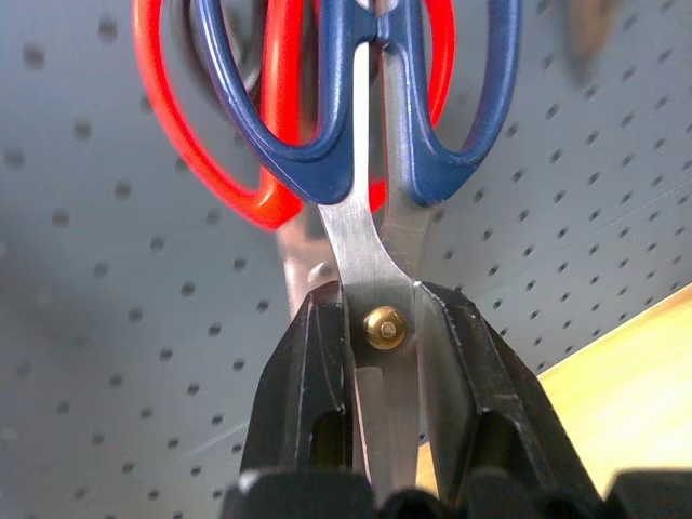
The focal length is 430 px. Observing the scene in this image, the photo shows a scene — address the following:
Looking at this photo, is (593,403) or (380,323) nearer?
(380,323)

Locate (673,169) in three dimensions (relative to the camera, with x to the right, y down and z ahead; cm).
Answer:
(21.3, -6.1, 27.2)

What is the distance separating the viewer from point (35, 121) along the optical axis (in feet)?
0.486

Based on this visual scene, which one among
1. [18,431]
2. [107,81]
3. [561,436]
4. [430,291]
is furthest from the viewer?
[18,431]

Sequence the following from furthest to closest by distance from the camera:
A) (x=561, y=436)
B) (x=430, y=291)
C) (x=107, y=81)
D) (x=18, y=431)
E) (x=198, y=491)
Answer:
(x=198, y=491), (x=18, y=431), (x=107, y=81), (x=430, y=291), (x=561, y=436)

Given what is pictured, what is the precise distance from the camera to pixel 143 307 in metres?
0.188

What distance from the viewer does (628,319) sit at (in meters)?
0.316

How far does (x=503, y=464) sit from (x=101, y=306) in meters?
0.175

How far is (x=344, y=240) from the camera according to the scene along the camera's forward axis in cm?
9.1

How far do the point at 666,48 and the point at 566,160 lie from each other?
80 millimetres

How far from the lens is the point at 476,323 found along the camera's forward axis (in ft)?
0.264

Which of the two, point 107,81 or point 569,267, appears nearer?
point 107,81

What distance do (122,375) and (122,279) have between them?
51 millimetres

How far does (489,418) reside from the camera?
0.209ft

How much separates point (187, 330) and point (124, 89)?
0.348ft

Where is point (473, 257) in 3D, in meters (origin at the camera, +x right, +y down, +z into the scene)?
(0.072, -0.003, 0.241)

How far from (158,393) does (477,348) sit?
0.605ft

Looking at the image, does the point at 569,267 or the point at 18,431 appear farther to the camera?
the point at 569,267

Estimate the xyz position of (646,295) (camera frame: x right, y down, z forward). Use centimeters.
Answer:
(22.5, 2.5, 31.4)

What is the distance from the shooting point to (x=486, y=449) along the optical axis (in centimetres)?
6.6

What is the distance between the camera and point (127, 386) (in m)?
0.201

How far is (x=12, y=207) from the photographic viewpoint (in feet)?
0.512

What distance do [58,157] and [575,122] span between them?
0.803 feet
